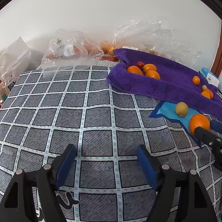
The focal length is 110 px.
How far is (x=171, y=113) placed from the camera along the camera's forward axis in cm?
16.7

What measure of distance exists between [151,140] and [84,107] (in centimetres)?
10.8

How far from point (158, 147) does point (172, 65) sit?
0.326m

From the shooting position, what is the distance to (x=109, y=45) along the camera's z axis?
34.6 centimetres

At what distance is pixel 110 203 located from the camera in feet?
0.234

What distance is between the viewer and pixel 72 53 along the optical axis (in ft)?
0.831

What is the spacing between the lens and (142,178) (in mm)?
93

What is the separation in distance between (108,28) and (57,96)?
38.6cm

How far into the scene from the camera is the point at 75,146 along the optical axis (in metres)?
0.115

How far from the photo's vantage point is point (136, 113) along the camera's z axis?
0.523 ft

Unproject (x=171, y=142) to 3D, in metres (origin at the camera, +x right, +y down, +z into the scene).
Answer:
(0.085, 0.042, 0.124)

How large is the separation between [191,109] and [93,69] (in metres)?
0.243

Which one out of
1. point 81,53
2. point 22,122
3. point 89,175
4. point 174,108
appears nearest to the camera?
point 89,175

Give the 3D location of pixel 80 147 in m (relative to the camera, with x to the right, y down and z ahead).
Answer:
(-0.036, 0.043, 0.114)

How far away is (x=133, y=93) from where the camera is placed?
19.1 centimetres

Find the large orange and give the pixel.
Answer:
(199, 122)

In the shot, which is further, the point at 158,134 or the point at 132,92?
the point at 132,92

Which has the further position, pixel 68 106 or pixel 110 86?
pixel 110 86
